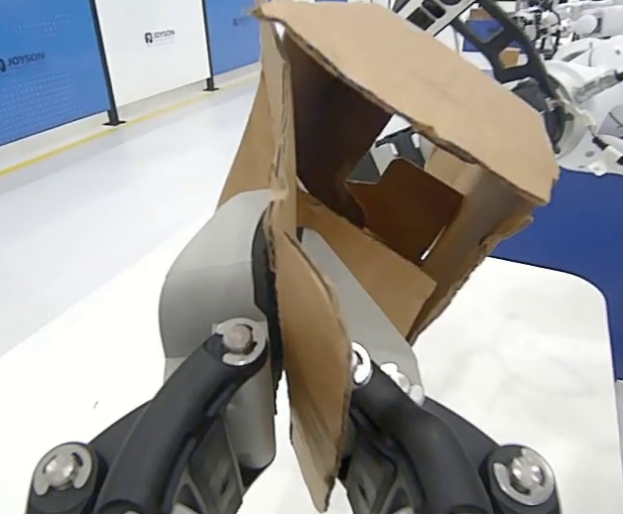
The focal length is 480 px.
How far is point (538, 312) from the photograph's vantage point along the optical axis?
0.569 metres

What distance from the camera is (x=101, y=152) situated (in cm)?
304.8

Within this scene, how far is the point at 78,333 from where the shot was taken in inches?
21.09

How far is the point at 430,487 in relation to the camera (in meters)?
0.071

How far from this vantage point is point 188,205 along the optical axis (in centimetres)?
236.4

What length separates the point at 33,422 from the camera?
43.1 centimetres

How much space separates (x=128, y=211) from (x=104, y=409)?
2.021 metres

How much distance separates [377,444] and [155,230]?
7.195 feet

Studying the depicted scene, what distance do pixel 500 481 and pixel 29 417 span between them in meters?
0.482

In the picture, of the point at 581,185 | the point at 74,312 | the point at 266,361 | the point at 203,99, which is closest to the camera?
the point at 266,361

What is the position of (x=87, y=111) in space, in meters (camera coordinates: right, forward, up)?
(-1.593, 3.249, 1.033)

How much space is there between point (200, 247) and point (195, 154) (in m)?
3.024

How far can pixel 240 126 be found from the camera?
11.344ft

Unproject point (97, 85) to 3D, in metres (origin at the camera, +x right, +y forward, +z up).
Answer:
(-1.537, 3.273, 1.229)

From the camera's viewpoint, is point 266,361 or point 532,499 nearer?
point 532,499

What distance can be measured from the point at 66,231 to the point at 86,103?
5.068 feet

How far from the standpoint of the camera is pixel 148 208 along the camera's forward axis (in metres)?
2.324

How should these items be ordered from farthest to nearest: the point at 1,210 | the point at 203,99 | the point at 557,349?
the point at 203,99 → the point at 1,210 → the point at 557,349

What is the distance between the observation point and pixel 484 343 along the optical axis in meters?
0.524

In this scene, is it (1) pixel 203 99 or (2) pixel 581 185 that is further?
(1) pixel 203 99

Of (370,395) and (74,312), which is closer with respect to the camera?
(370,395)

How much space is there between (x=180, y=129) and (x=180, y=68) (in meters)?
0.867

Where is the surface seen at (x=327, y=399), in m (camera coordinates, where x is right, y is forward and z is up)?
(0.003, 0.092, -0.027)
